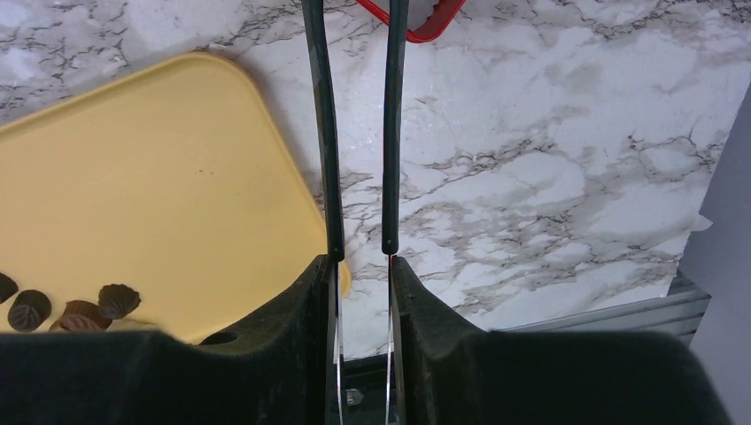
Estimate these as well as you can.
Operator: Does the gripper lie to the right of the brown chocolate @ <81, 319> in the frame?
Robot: Yes
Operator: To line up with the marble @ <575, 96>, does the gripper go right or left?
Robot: Right
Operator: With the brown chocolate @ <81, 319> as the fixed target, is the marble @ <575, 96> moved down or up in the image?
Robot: Down
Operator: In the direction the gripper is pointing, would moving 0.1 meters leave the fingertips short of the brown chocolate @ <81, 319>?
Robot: No
